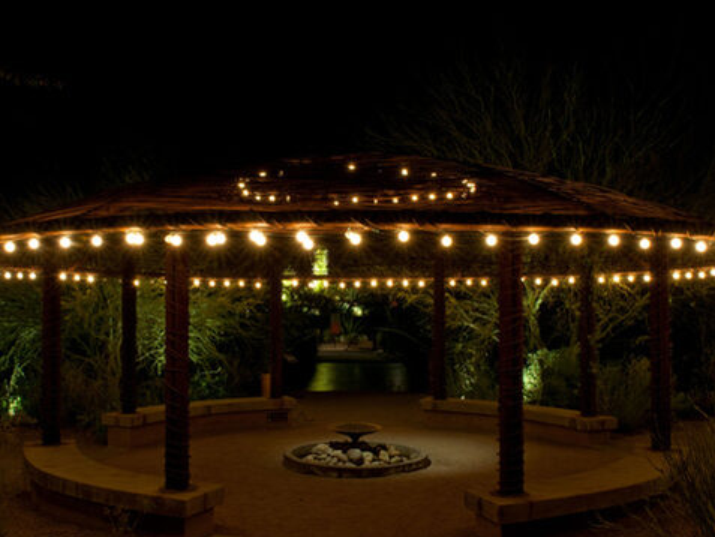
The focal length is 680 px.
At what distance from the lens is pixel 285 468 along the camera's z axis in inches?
390

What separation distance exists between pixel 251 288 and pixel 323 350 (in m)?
38.7

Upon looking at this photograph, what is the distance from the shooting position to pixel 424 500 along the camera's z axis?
27.0ft

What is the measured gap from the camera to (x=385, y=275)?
49.0 ft

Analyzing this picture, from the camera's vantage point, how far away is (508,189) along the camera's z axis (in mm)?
7684

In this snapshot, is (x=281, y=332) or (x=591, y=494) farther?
(x=281, y=332)

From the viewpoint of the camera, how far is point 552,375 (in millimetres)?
14887

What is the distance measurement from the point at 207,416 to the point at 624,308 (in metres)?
10.7

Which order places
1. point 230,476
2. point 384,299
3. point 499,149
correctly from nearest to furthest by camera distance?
point 230,476, point 499,149, point 384,299

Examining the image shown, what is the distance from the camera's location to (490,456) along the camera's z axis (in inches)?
423

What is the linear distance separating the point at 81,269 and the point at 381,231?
719 centimetres

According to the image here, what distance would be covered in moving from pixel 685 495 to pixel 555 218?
2.56 metres

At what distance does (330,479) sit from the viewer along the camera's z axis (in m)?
9.33

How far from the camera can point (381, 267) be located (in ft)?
48.5

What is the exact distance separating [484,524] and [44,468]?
4.89 meters

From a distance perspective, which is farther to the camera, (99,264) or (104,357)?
(104,357)

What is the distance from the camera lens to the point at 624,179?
17397 mm

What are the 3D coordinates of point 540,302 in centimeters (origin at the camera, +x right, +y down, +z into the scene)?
(460, 86, 1734)

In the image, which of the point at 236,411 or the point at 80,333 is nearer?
the point at 236,411

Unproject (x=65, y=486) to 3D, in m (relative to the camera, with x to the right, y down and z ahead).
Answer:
(-3.13, 2.33, 7.01)

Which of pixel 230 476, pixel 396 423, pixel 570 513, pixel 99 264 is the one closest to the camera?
pixel 570 513

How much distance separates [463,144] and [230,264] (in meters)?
7.81

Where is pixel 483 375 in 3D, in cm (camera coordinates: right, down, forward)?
(307, 263, 1669)
